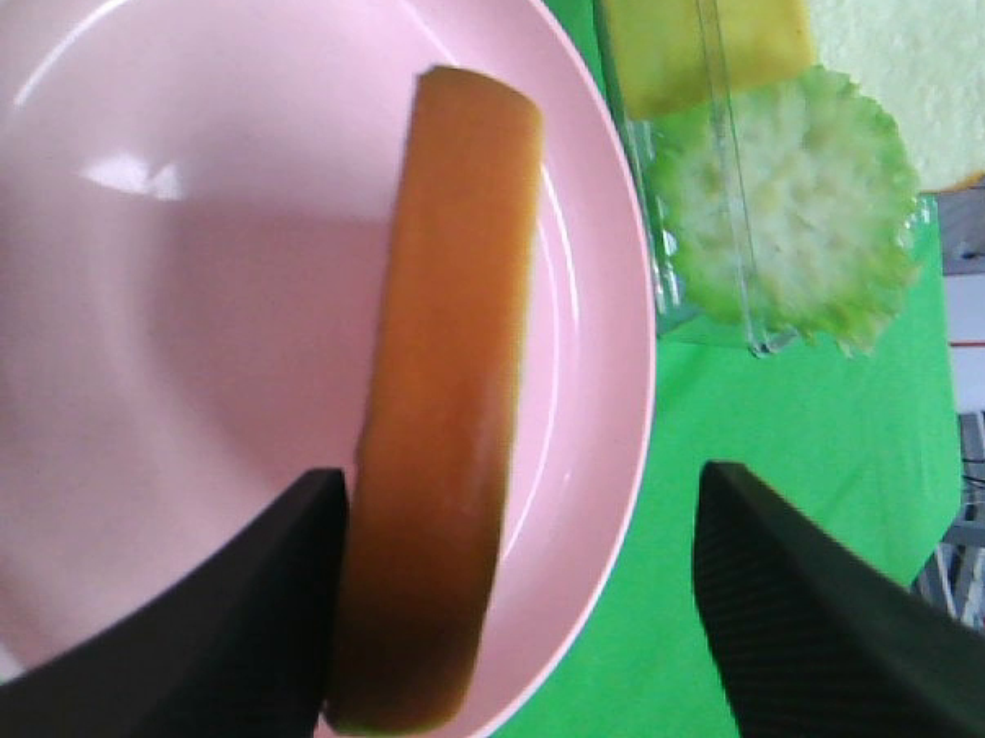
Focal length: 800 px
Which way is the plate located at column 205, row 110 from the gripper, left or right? left
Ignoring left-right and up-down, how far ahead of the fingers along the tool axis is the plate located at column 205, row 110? 8.4cm
